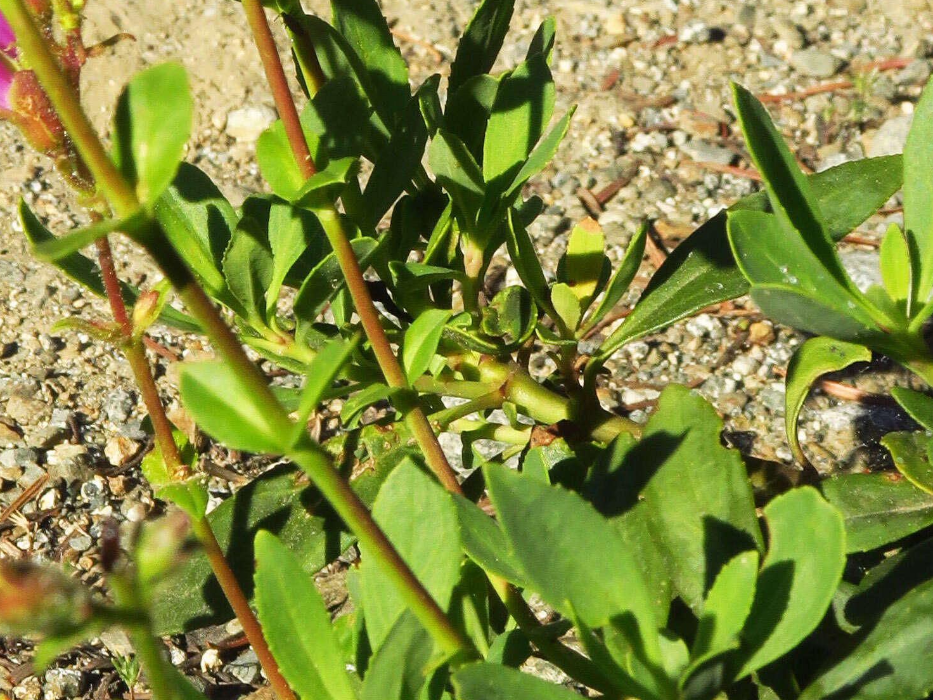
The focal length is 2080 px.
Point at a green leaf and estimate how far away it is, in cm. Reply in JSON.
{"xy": [717, 260], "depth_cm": 30.3}
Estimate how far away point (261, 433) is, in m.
0.207
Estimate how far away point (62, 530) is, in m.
0.368
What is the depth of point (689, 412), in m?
0.265
